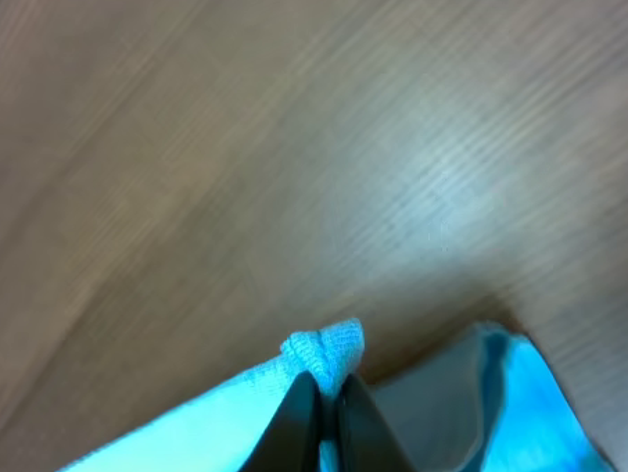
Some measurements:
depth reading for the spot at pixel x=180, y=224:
30.8 centimeters.
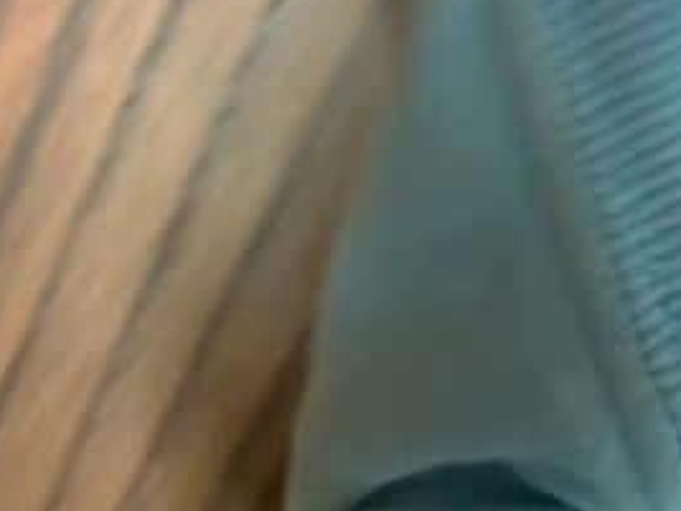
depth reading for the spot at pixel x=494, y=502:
9.8 centimeters.
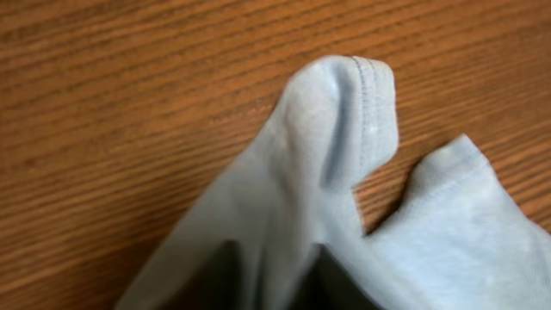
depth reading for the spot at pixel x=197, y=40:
12.7 centimeters.
